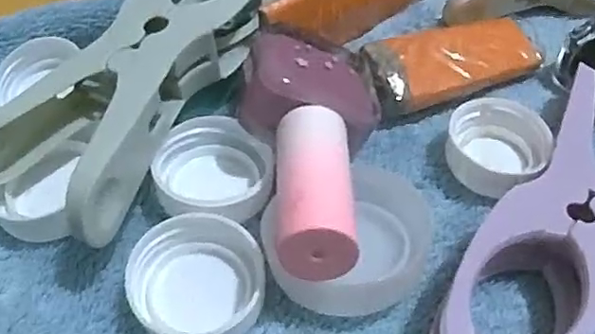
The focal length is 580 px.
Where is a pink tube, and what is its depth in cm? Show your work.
Position in the image: (316, 206)
Edge pixels: (277, 196), (351, 189)
Size in the image = √((351 - 277)² + (196 - 189)²) = 74 px
True size ≈ 1.6 cm
Depth = focal length · true size / size in the image = 580 · 1.6 / 74 = 12.5 cm
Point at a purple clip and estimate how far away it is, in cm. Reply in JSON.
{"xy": [564, 227], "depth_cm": 12.6}
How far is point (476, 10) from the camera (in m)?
0.181
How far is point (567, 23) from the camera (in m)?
0.199
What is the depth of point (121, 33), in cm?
15.1
